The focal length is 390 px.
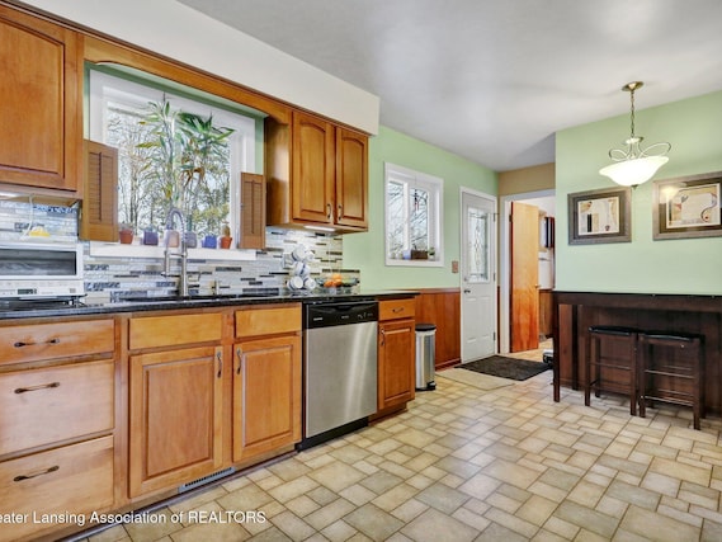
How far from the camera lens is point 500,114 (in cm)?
366

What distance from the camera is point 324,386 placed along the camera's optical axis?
8.10 feet

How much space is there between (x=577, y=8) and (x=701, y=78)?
62.9 inches

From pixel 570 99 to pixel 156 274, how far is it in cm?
351

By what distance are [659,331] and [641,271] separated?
60 cm

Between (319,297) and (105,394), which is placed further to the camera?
(319,297)

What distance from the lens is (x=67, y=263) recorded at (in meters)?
1.72

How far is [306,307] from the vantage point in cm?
236

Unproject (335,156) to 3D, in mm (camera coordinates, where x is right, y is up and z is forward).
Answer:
(-205, 905, 3062)

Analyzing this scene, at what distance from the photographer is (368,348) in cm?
276

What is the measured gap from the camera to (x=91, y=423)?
5.16 feet

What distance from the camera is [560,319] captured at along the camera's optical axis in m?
3.99

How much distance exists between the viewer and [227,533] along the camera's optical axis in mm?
1642

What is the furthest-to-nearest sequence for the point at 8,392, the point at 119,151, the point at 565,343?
1. the point at 565,343
2. the point at 119,151
3. the point at 8,392

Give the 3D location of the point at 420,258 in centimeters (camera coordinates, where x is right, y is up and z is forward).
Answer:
(66, 14, 439)

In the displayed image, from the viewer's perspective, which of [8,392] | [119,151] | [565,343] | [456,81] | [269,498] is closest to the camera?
[8,392]

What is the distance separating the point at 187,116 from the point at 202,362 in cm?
164

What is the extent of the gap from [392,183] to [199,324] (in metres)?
2.86

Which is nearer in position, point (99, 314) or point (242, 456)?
point (99, 314)

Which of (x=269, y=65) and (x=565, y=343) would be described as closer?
(x=269, y=65)

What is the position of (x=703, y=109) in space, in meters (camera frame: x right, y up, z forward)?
(2.82, 1.33, 3.33)

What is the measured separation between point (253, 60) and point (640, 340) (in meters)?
3.57

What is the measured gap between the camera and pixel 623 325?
363cm
